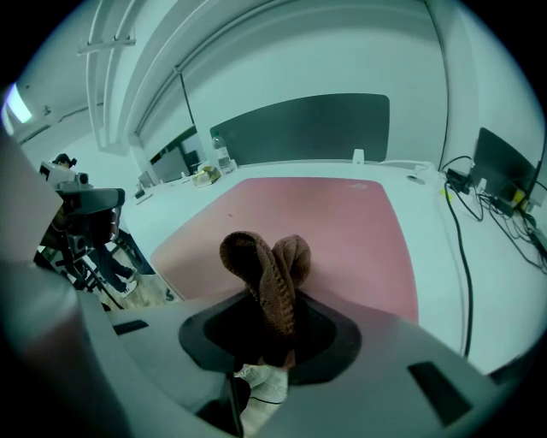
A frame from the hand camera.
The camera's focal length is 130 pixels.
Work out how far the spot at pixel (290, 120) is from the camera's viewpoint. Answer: 0.425 m
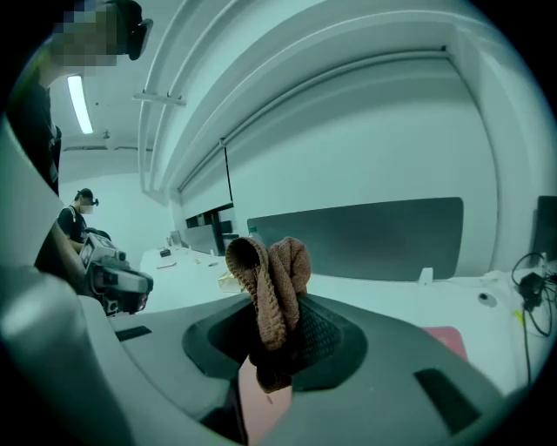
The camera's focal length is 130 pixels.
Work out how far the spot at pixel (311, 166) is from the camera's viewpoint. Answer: 0.681 m
